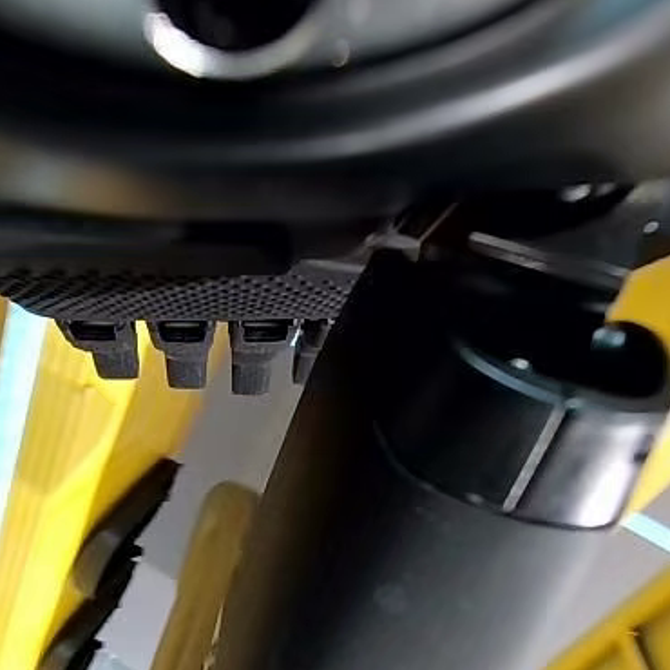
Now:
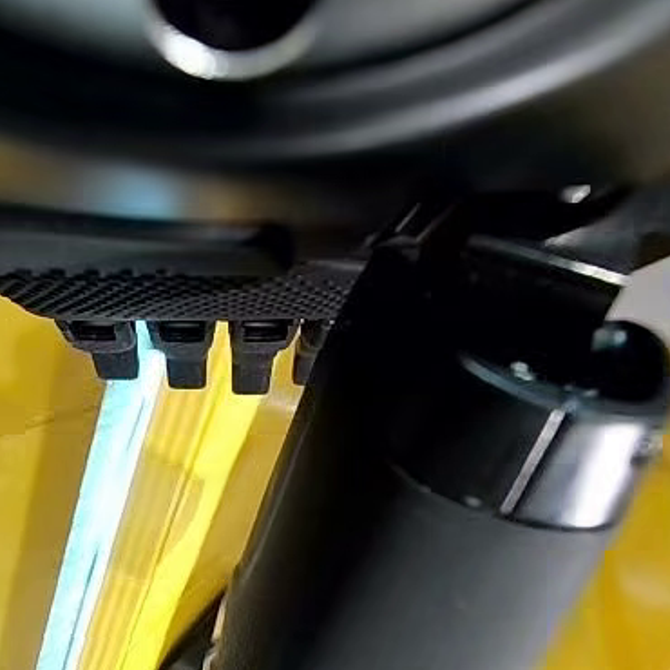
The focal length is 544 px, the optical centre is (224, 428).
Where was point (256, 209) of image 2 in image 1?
on the gripper
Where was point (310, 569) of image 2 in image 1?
on the gripper
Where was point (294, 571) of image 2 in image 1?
on the gripper
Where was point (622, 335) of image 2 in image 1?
on the gripper
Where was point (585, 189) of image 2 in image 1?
on the gripper
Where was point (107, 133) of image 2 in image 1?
on the gripper
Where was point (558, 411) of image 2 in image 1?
on the gripper
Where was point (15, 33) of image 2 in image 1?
on the gripper
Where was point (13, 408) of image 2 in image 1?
out of view
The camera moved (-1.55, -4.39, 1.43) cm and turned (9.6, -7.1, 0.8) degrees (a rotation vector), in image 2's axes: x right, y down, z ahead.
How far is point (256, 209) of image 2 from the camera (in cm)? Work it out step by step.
Same point in image 1: it moves with the camera, so can't triangulate
Estimated depth ≈ 5.3 cm
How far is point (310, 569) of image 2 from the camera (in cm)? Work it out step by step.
Same point in image 1: it moves with the camera, so can't triangulate
Estimated depth ≈ 6.1 cm
